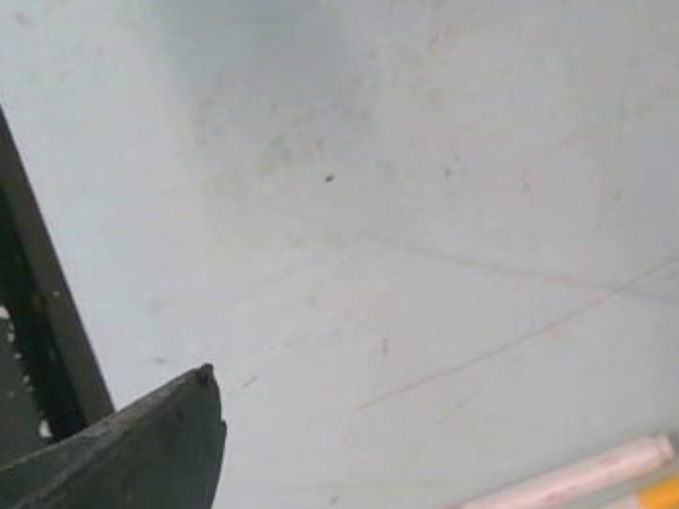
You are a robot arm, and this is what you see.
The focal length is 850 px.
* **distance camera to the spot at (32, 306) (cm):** 38.5
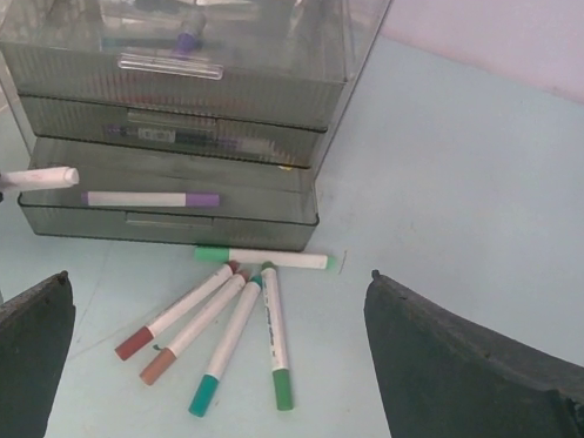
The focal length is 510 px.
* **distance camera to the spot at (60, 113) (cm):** 37.8
